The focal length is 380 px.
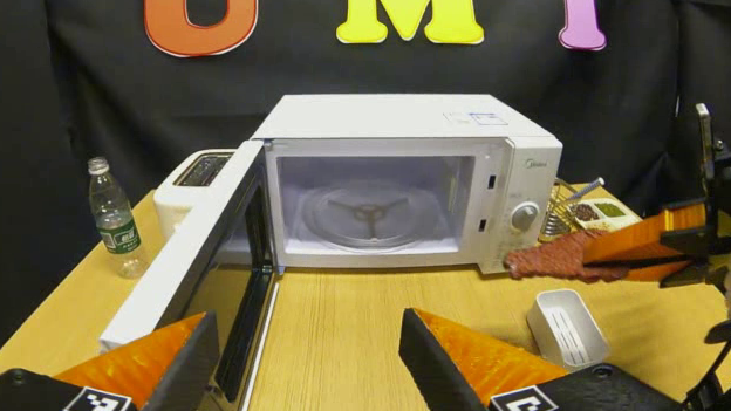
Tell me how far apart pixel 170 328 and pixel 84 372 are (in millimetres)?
45

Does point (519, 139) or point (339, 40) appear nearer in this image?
point (519, 139)

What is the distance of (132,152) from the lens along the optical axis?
0.82 metres

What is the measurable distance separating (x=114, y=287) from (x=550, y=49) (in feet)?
3.64

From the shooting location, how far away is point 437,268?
0.61 m

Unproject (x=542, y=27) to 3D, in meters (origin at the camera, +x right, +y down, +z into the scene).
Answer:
(0.468, -0.484, 0.772)

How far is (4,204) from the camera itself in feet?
1.90

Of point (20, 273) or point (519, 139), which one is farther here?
point (20, 273)

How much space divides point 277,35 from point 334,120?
0.39m

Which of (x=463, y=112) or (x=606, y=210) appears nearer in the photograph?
(x=463, y=112)

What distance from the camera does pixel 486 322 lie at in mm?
496

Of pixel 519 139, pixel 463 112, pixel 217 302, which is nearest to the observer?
pixel 217 302

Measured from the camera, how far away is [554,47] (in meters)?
0.79

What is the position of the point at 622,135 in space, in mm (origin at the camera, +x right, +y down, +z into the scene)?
(793, -204, 930)

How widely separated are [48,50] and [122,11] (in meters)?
0.23

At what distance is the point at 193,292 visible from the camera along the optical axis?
23.1cm

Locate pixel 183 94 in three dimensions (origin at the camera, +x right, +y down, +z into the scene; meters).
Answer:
(-0.423, -0.287, 0.760)

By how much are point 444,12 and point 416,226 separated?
58.4cm

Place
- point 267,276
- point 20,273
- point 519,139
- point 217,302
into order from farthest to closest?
point 20,273, point 267,276, point 519,139, point 217,302

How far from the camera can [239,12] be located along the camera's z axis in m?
0.70

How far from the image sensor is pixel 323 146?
0.46m

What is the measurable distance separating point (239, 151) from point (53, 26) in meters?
0.74

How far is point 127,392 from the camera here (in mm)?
79
